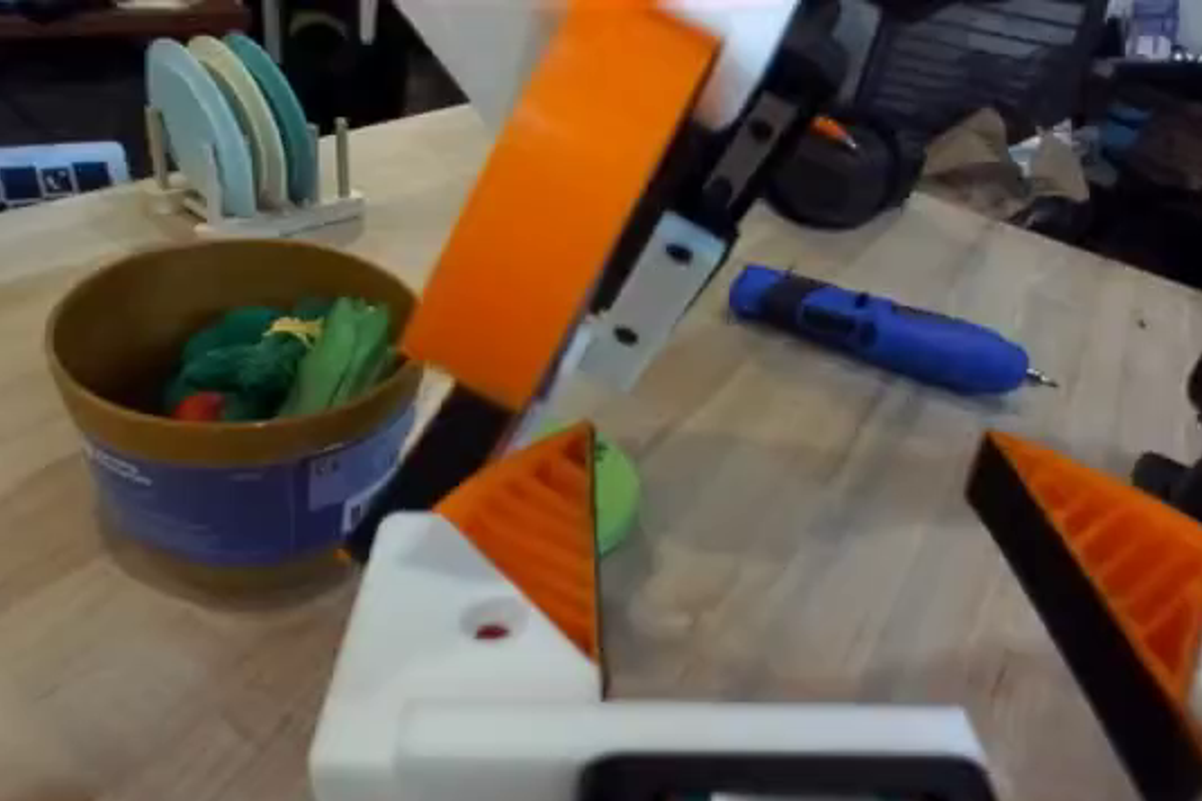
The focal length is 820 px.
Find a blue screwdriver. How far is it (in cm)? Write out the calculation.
Pixel: (872, 327)
Edge pixels: (875, 366), (893, 303)
Size in the image = sqrt((893 - 875)^2 + (366 - 303)^2) = 66 px
True size ≈ 4.4 cm
Depth = focal length * true size / size in the image = 820 * 4.4 / 66 = 54.7 cm
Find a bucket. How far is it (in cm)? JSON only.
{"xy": [221, 487], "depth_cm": 28.3}
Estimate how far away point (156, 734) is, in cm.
28.4
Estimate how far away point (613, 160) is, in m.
0.118
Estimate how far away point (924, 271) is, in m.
0.741
